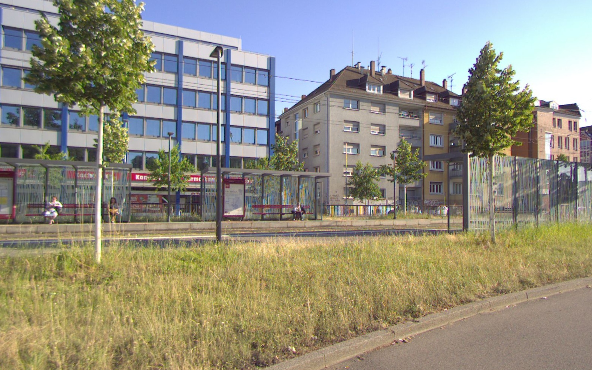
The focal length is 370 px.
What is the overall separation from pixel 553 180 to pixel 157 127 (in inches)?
1338

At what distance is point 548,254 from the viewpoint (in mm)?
8793

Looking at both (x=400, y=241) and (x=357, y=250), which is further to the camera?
(x=400, y=241)

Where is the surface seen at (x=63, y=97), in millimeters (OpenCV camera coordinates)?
(-3645, -1315, 5742)

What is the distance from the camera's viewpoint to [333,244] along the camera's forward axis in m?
9.17

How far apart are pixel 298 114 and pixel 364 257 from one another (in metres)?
47.2

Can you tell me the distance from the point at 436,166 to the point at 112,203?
4674 centimetres

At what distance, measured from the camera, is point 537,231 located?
1203cm

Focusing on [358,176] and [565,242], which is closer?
[565,242]

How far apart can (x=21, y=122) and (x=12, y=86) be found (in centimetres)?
310

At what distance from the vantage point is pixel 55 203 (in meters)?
16.9

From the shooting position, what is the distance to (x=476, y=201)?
1236 centimetres

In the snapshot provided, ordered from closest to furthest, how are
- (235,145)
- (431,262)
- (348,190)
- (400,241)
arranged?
(431,262) < (400,241) < (235,145) < (348,190)

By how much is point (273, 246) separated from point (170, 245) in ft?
7.33

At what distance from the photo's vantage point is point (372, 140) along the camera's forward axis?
49.0 metres

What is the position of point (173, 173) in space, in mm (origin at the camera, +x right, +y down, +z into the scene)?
(-10964, -986, 32932)

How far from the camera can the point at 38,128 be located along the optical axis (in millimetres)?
33064

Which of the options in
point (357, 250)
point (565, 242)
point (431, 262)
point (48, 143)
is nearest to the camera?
point (431, 262)

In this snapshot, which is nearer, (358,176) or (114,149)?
(114,149)

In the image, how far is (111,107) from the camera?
6.61 meters

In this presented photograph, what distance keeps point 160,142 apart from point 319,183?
20180 mm

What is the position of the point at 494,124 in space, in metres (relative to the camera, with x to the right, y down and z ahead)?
(5.74, -1.69, 10.78)

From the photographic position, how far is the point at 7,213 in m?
16.3
